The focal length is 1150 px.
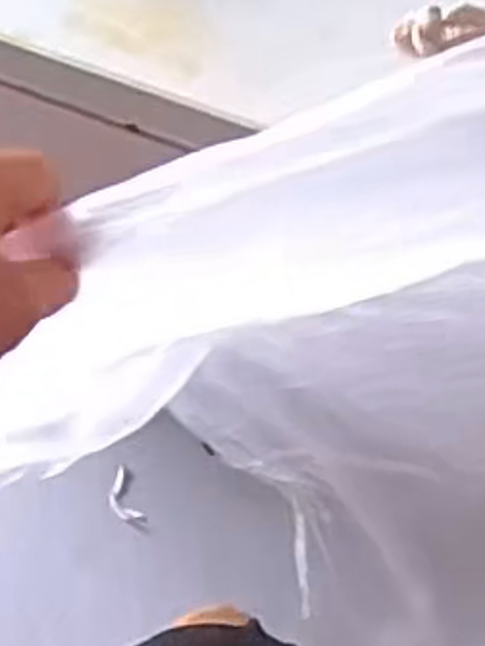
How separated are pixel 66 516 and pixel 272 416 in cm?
42.0

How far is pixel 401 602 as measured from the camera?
3.010 ft

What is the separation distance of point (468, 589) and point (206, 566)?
1.155 ft

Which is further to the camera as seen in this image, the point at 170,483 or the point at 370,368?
the point at 170,483

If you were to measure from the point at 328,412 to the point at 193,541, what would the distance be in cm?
42.1

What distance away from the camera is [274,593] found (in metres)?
1.090

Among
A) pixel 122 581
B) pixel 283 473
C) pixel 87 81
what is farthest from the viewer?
pixel 122 581

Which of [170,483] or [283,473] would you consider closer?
[283,473]

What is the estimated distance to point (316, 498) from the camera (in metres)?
0.837

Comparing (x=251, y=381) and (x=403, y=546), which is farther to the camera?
(x=403, y=546)

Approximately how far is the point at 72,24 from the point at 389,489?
454 mm

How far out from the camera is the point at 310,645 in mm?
948

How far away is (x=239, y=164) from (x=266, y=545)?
84.9cm

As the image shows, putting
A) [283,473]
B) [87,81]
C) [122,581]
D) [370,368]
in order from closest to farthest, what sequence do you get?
[370,368]
[283,473]
[87,81]
[122,581]

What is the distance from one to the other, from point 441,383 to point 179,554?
0.499 m

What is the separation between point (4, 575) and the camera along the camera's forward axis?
3.594ft

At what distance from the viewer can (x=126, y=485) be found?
3.821 feet

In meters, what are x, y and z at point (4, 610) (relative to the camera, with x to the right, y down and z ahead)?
(-0.223, 0.270, 1.072)

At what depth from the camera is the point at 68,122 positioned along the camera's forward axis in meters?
0.972

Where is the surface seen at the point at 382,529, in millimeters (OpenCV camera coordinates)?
(100, 149, 842)

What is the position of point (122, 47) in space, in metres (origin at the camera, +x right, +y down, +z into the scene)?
(-0.096, -0.221, 0.910)

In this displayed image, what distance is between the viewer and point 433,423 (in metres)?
0.734

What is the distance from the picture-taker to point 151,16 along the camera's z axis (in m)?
0.944
